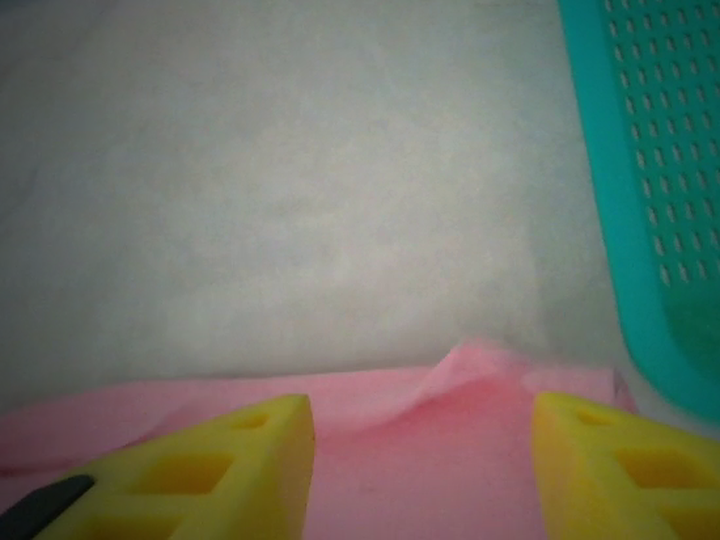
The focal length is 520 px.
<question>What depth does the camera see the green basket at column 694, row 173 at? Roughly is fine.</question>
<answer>26 centimeters</answer>
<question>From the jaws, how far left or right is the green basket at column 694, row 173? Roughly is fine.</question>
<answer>Right 14 centimeters</answer>
